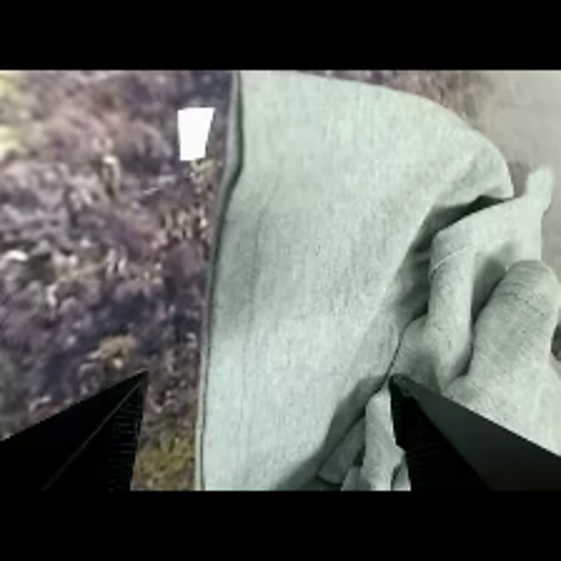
Camera distance of point 479,406 in m?
~0.25 metres

is the camera less than 0.5 metres away from point 229,244
yes

Estimate the distance from the camera to point 214,93. Answer in m.
~0.19 metres

So how far away from us is point 404,281 in this picture in m?
~0.29 metres

Where along the depth axis is point 557,136, counting from the camera in m?
~0.37 metres

I need to know if point 204,432 is closer than 0.4 metres to the camera.
yes

Tell me the distance from the viewpoint to point 279,449. Answer in m.
~0.26 metres

Calculate the distance from point 204,432 to point 214,93. Answer in m.
~0.12 metres

